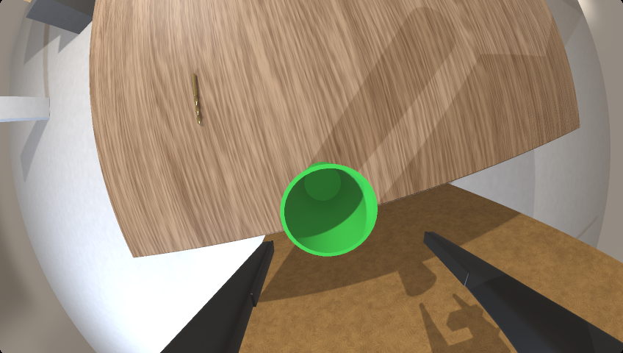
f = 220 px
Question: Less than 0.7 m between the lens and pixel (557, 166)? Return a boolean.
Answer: false

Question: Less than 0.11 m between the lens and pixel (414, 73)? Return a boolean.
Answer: false

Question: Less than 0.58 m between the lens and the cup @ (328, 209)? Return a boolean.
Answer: true

